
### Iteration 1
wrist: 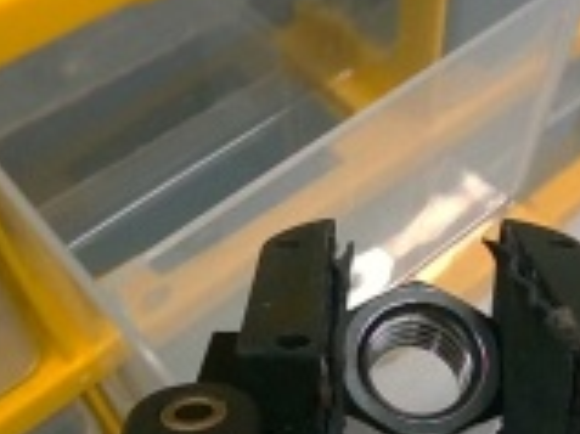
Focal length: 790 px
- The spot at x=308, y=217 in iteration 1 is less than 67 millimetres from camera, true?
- No

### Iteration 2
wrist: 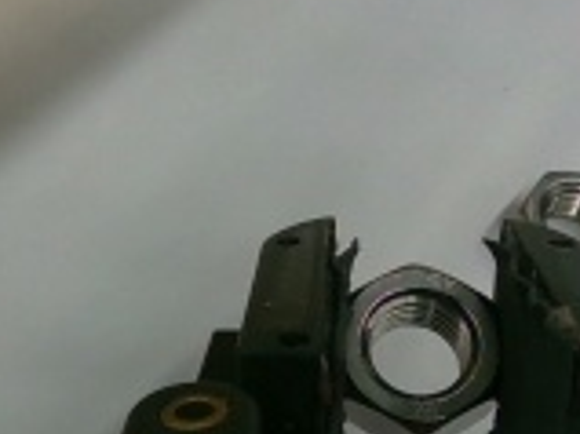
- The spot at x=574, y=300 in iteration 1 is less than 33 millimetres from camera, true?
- No
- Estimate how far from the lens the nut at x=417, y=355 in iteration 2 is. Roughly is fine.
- 140 millimetres

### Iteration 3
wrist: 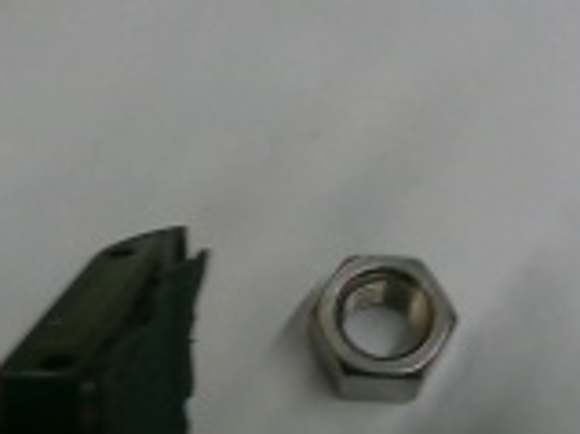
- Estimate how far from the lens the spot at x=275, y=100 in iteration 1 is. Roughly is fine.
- 232 millimetres
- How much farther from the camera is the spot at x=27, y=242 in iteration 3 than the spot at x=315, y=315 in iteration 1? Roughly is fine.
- 54 millimetres
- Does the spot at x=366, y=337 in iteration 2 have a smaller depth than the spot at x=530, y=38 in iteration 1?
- Yes
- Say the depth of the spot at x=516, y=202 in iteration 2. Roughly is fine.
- 165 millimetres
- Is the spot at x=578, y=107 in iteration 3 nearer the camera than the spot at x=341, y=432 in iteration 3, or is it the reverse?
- The spot at x=341, y=432 in iteration 3
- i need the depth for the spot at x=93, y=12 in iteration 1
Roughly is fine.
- 138 millimetres
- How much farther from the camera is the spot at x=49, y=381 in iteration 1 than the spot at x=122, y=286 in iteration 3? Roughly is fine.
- 105 millimetres
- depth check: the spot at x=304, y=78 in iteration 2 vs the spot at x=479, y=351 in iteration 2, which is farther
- The spot at x=304, y=78 in iteration 2
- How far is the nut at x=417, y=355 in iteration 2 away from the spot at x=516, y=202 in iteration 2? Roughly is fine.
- 45 millimetres
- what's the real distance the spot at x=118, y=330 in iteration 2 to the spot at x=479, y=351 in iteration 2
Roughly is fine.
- 77 millimetres
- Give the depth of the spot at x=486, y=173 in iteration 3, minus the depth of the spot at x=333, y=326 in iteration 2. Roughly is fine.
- 53 millimetres
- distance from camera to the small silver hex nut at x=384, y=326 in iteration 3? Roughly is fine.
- 128 millimetres
